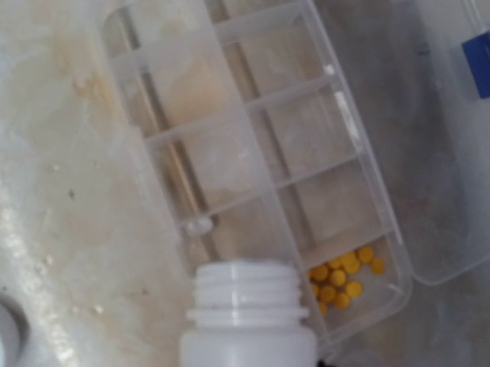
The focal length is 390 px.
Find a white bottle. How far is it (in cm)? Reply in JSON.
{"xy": [247, 313], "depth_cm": 8.4}
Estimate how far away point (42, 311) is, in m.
0.117
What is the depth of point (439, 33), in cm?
14.2
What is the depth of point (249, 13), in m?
0.129
